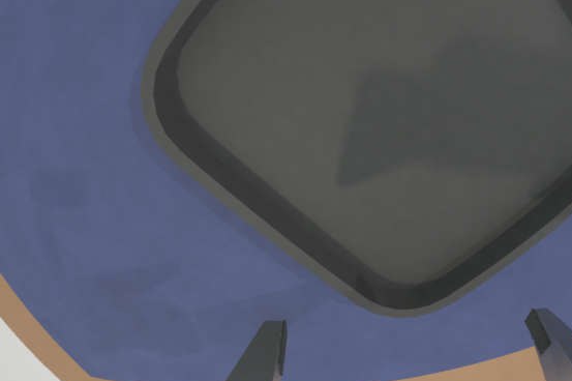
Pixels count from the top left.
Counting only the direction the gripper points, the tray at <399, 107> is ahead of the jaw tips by 0.072 m.
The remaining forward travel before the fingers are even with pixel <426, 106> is 0.071 m.
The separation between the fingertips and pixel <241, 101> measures 0.124 m.
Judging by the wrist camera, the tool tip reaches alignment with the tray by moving up.
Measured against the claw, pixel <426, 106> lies right.
